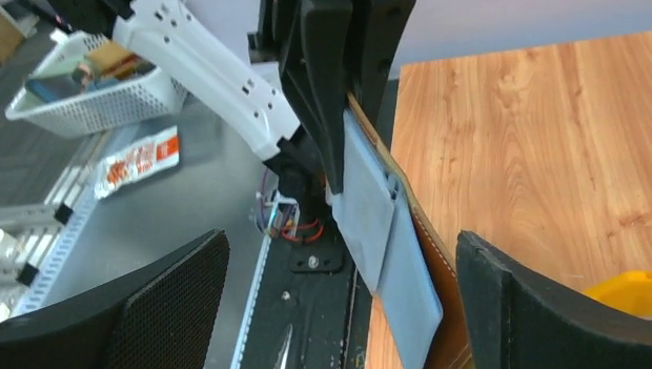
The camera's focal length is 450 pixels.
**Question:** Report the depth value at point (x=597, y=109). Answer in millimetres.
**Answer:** approx. 562 mm

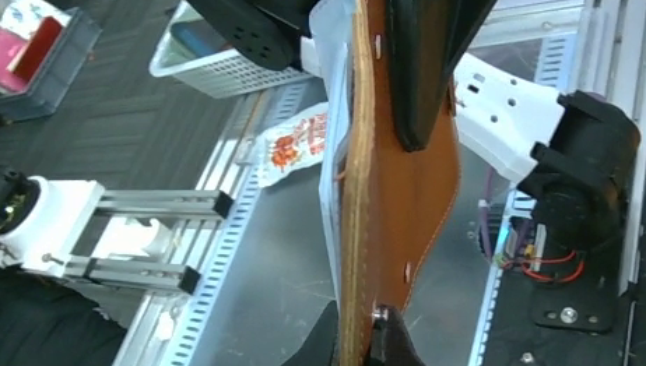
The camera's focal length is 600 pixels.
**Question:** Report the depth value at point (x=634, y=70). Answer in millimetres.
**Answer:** approx. 600 mm

